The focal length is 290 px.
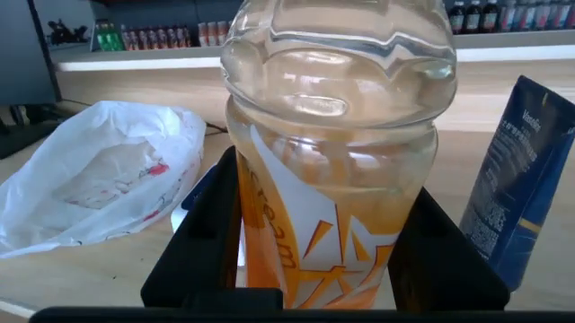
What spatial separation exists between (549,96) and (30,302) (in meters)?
0.516

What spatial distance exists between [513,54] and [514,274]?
1.077 ft

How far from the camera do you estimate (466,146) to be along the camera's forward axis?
521 mm

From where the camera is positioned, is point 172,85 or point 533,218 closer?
point 533,218

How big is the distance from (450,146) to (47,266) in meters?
0.634

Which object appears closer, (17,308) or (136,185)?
(17,308)

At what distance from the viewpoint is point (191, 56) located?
56.5 cm

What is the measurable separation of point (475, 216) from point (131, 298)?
34.8cm

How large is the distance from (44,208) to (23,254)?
4.51 inches

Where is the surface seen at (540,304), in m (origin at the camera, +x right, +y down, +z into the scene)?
(0.239, 0.137, 0.276)

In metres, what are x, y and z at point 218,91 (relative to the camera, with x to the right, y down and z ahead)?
(-0.159, -0.159, 0.692)

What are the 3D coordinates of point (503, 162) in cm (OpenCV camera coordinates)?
(16.5, 0.3, 22.3)

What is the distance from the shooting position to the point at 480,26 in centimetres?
150.1

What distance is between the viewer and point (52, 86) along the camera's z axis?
2.084 feet

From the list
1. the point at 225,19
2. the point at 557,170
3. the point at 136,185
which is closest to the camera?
the point at 557,170

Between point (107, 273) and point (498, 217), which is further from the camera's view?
point (107, 273)

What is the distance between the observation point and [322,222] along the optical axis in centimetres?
8.0

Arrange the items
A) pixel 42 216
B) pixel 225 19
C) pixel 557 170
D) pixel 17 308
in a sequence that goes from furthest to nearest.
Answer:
pixel 225 19 → pixel 42 216 → pixel 17 308 → pixel 557 170

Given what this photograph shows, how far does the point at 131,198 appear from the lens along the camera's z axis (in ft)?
1.345

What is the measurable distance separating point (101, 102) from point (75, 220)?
0.223 m

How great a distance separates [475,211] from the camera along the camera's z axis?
0.249 meters

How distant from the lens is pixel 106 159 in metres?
0.575

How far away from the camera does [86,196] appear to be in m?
0.491
